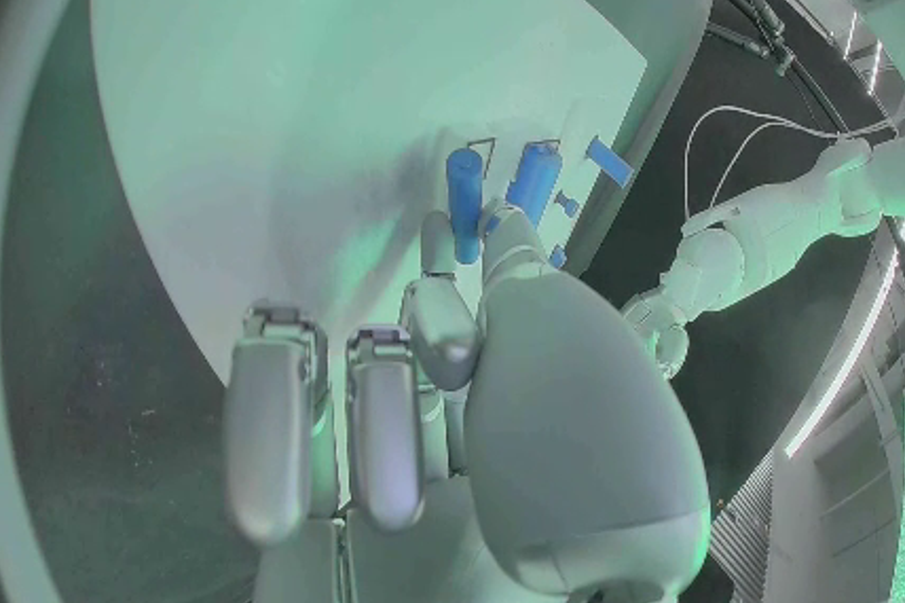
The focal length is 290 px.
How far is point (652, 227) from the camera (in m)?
0.636
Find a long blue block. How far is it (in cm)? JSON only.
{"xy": [529, 178], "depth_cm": 14.1}
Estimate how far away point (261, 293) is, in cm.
8.1
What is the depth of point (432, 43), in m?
0.082
